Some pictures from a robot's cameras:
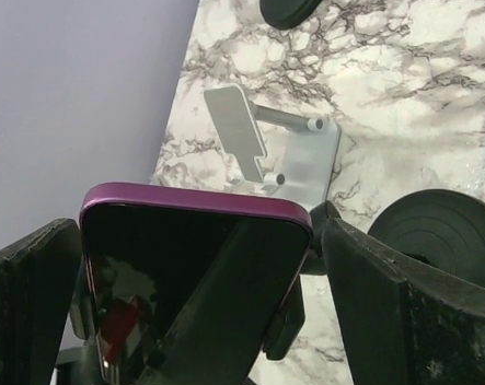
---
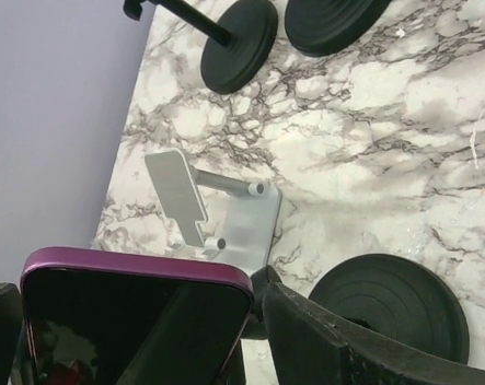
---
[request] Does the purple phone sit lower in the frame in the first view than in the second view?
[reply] no
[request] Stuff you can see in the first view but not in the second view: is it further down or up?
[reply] down
